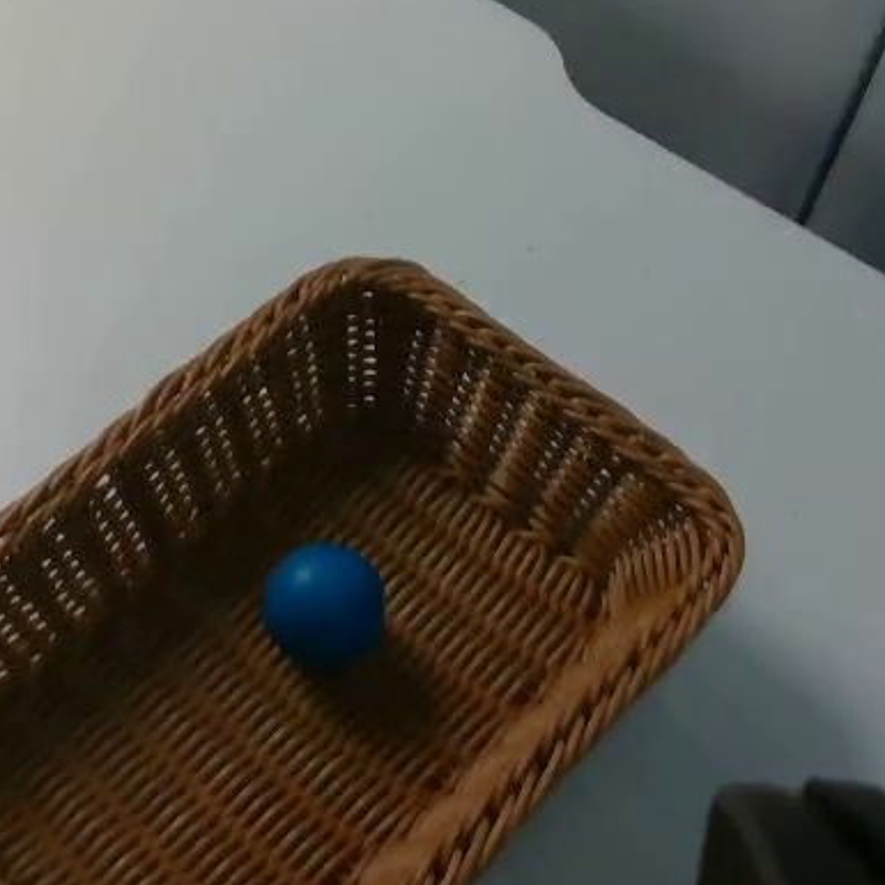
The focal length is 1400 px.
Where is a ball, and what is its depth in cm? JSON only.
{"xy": [322, 591], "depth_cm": 48.4}
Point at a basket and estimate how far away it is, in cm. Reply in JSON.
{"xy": [63, 752], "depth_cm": 49.2}
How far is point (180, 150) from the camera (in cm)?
67.5
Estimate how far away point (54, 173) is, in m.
0.67
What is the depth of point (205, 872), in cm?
46.8
